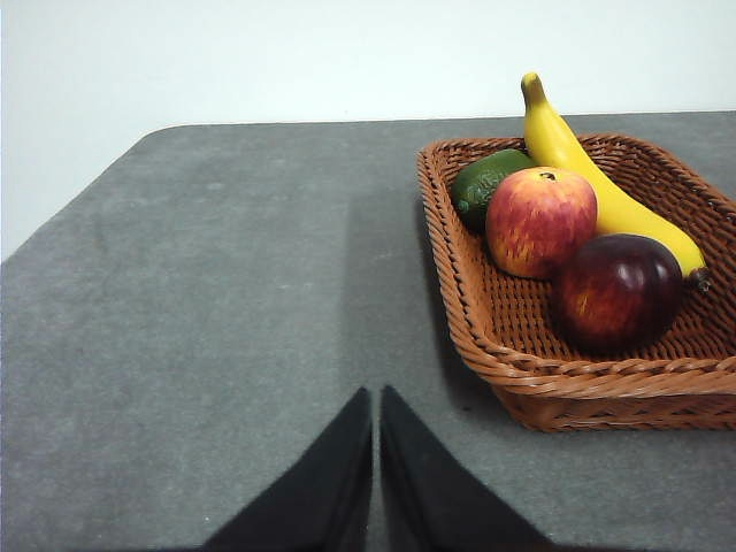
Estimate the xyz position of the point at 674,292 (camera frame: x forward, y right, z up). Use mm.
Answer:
(262, 149, -8)

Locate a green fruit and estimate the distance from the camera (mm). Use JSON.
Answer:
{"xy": [483, 185], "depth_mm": 381}

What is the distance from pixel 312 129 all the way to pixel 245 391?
473 mm

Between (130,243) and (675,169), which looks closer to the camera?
(675,169)

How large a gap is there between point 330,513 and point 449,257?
224 millimetres

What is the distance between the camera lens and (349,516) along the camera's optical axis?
87mm

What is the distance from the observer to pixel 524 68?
673mm

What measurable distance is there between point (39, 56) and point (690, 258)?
0.739 metres

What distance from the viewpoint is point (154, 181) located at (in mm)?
538

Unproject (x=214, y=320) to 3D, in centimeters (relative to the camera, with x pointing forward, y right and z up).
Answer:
(33.8, -10.5, -2.8)

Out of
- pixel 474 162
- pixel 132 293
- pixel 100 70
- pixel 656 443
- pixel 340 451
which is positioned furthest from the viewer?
pixel 100 70

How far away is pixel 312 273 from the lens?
1.259 feet

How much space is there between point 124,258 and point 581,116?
1.930 feet

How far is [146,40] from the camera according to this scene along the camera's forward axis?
64.3 cm

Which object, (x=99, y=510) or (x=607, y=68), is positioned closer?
(x=99, y=510)

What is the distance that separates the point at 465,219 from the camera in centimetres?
39.1

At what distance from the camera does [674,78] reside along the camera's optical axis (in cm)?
68.7

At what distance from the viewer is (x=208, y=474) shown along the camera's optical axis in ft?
0.790
